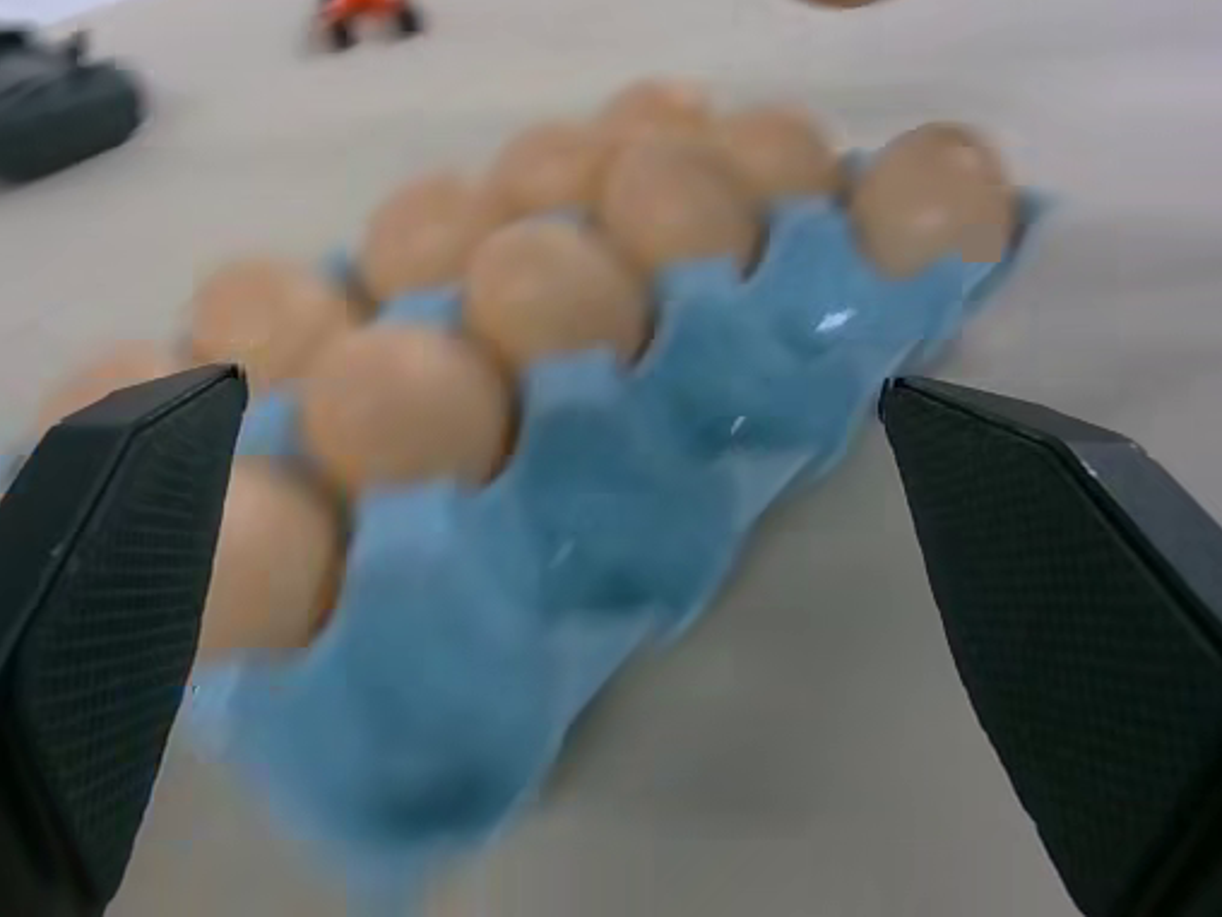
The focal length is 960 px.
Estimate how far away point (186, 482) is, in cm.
8.5
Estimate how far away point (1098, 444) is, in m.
0.08
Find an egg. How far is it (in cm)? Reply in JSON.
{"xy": [544, 290], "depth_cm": 20.8}
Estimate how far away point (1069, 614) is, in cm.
7.1
